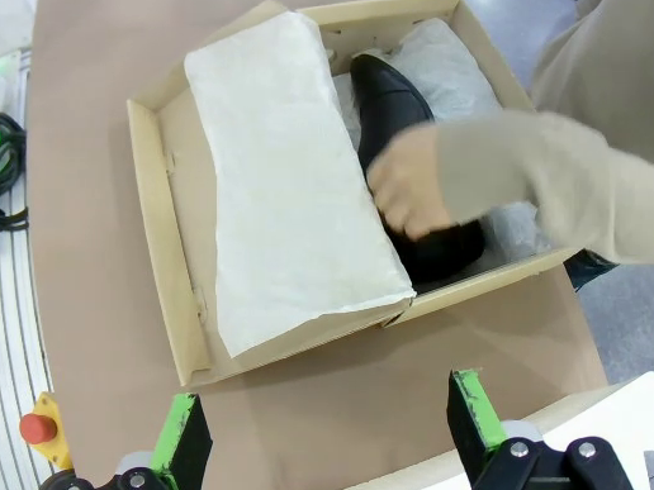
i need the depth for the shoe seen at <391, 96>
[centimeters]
The depth is 45 centimeters.
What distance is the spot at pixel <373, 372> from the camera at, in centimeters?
That's 45 centimeters.
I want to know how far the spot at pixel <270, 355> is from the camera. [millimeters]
The camera is 402 millimeters from the spot at pixel <270, 355>.
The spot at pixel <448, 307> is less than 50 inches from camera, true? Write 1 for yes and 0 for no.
1
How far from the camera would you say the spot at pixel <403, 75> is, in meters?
The depth is 0.49 meters.
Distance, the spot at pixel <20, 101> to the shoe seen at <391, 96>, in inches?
Roughly 27 inches in a straight line.
